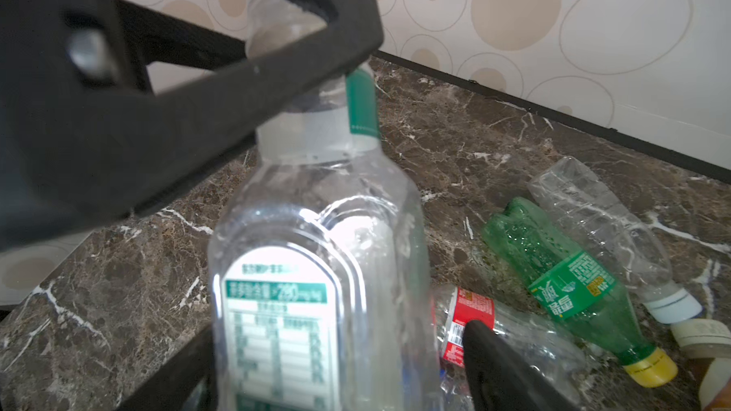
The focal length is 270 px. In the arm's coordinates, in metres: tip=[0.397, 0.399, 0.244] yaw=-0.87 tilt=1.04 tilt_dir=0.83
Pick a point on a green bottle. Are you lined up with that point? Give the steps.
Green bottle: pixel (579, 292)
Spot straight below the gripper: (389, 354)
Offset right in the image ≈ 0.165 m
Offset up in the image ≈ 0.039 m
Image right, in the arm's axes = (cos(yaw), sin(yaw)) = (cos(-0.87), sin(-0.87)) = (0.645, -0.764)
Image up, in the arm's axes = (-sin(yaw), cos(yaw)) = (0.764, 0.645)
Move = offset right × image right + offset up × image up = 0.165 × (0.645, -0.764) + 0.039 × (0.764, 0.645) = (0.136, -0.101) m
Goal = tip + move = (0.397, 0.399) + (0.136, -0.101) = (0.533, 0.298) m
Length of the move = √(0.136² + (-0.101)²) = 0.169 m
Lined up (within 0.02 m)? 0.169 ≥ 0.02, so no
